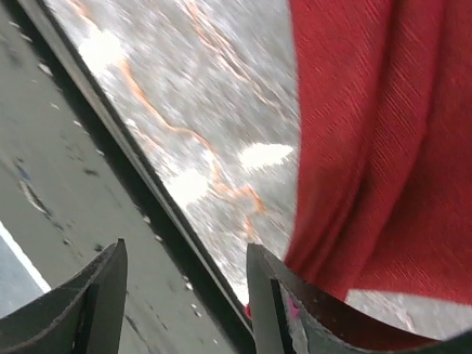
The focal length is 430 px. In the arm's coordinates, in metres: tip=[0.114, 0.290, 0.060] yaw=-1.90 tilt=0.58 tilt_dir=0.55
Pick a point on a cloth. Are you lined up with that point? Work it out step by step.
Cloth: at (416, 27)
Spot straight below the gripper: (238, 190)
Gap right in the image ~ 0.056 m
Gap up in the image ~ 0.074 m
Image right, in the arm's axes = (cos(yaw), sin(yaw)) = (cos(-1.90), sin(-1.90)) = (-0.323, -0.946)
Image up, in the arm's axes = (-sin(yaw), cos(yaw)) = (0.946, -0.323)
Move = gap right * image right + gap up * image up = 0.056 * (-0.323, -0.946) + 0.074 * (0.946, -0.323) = (0.052, -0.077) m
Target = tip + move = (0.114, 0.290) + (0.052, -0.077) = (0.166, 0.213) m
Length of the move = sqrt(0.052**2 + (-0.077)**2) = 0.093 m
Lined up (within 0.02 m)? 0.093 >= 0.02, so no
